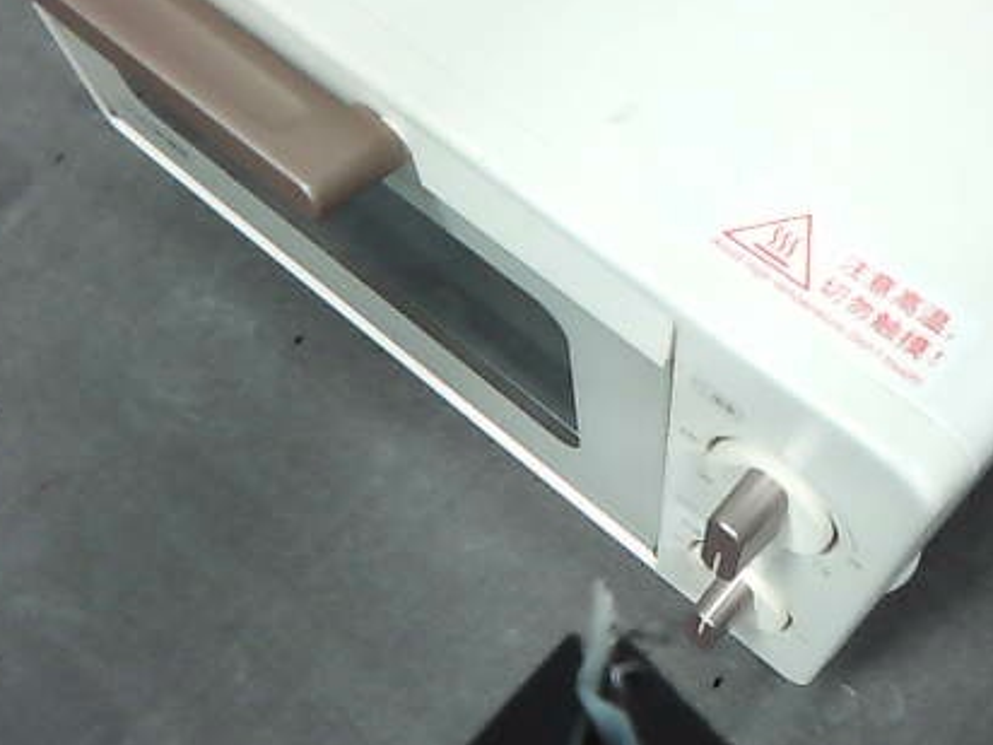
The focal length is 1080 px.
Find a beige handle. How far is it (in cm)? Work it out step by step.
Location: (278, 128)
Opposite edges: (146, 88), (208, 3)
Span in the image = sqrt((208 - 146)^2 + (88 - 3)^2) = 105 px
Actual span ≈ 2.6 cm
Distance = focal length * actual span / span in the image = 1080 * 2.6 / 105 = 26.7 cm
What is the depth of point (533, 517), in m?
0.411
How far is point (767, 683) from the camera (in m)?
0.386
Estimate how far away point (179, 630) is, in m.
0.393
